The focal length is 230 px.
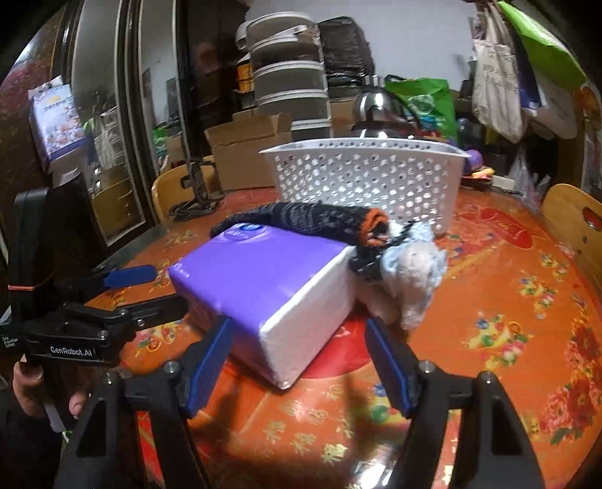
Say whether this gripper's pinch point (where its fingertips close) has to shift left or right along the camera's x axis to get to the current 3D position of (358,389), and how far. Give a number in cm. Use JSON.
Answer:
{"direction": "right", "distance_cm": 4.2}

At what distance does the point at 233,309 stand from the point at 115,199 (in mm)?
1173

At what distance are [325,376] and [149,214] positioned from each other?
96.1 centimetres

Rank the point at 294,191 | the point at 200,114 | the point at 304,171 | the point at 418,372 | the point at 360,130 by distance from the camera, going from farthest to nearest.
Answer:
the point at 200,114
the point at 360,130
the point at 294,191
the point at 304,171
the point at 418,372

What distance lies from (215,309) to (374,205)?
0.821ft

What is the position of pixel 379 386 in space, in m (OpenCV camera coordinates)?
(0.058, 0.091, 0.139)

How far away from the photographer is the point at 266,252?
0.532ft

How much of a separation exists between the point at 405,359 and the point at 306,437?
0.296 ft

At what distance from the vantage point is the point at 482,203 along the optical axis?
0.392 m

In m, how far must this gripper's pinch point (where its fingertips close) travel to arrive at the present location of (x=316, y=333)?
0.024

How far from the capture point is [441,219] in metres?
0.270

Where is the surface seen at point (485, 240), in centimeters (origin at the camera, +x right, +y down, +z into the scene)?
(28.6, -2.7, 26.8)

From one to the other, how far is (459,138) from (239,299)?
1272mm

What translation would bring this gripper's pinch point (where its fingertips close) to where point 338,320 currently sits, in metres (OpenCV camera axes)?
(0.030, 0.011, 0.041)

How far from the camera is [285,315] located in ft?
0.376

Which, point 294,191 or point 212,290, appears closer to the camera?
point 212,290

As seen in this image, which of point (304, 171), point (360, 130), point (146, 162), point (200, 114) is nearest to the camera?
point (304, 171)

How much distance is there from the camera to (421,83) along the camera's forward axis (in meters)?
0.747

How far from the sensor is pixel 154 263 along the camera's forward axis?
1.092ft

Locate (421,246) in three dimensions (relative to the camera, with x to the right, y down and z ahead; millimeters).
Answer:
(87, -8, 146)

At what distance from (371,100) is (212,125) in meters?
1.008

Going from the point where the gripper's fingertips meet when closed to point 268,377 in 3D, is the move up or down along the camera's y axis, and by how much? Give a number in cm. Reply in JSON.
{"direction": "down", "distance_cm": 3.8}

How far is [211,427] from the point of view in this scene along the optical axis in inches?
4.82

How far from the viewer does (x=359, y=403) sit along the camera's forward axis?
0.131 metres

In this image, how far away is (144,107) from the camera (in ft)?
2.058

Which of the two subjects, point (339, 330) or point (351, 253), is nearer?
point (351, 253)
